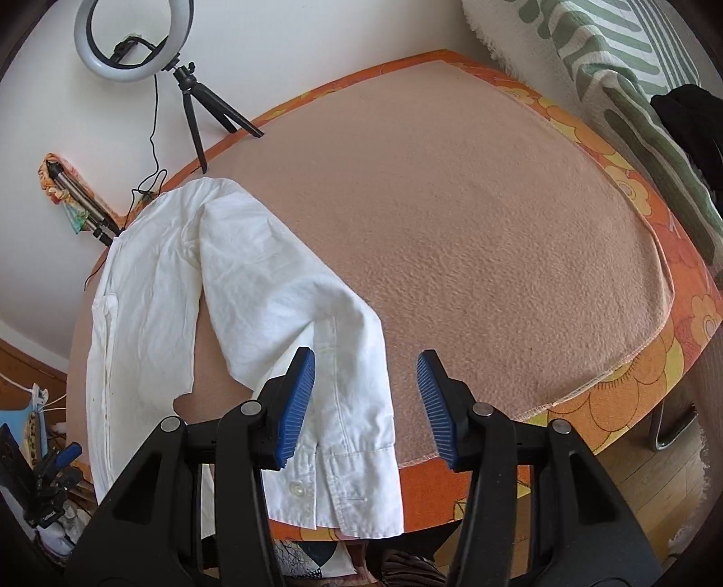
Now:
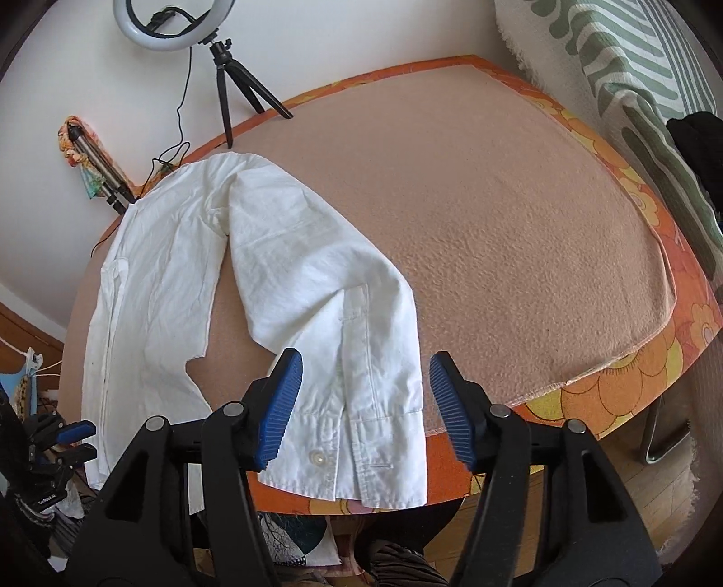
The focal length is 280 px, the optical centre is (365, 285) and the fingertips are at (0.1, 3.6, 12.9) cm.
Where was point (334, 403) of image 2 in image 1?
[308, 439]
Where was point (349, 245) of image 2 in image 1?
[311, 279]
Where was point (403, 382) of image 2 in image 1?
[372, 418]
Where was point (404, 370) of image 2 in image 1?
[373, 406]
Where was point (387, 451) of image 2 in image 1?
[360, 485]
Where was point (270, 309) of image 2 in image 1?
[243, 348]
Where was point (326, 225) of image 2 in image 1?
[288, 256]
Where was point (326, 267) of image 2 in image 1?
[291, 302]
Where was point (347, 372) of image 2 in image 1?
[317, 408]
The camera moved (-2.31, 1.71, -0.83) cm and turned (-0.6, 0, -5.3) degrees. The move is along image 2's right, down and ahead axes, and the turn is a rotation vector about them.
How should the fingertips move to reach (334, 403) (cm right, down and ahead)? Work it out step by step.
Match in image 1: (308, 439)
Lens distortion: too large to triangulate
Depth by eye ~ 16.0 cm
Right of the camera ~ -1.9 cm
Down from the camera ~ 7.3 cm
Offset = (right, down, depth) - fingertips = (-1.9, 7.3, 16.0) - (0.1, 3.6, 12.9) = (-2.0, 3.7, 3.1) cm
Would the fingertips close on that exact spot? no
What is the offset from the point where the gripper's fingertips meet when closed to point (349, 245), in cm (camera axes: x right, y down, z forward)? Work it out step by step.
Match in image 1: (311, 279)
Lens distortion: small
Without the rotation = (311, 279) rotated by (0.6, 0, 5.3) degrees = (312, 271)
Shift in x = 312 - 349 = -37 px
Pixels from centre = 312 - 365 = -53 px
Depth = (focal length * move right - pixels from centre * move ahead) / shift = (280 * (-2.31) - (-53) * (-0.83)) / (-37) = (-646.8 - 43.99) / (-37) = -690.79 / (-37) = 18.7 cm
Right of the camera = (x - centre x) * depth / focal length = (349 - 365) * 18.7 / 280 = -1.1 cm
Down from the camera = (y - centre y) * depth / focal length = (245 - 285) * 18.7 / 280 = -2.7 cm
Offset = (right, down, depth) - fingertips = (-1.1, -2.7, 18.7) - (0.1, 3.6, 12.9) = (-1.2, -6.3, 5.8) cm
Would the fingertips close on that exact spot? no
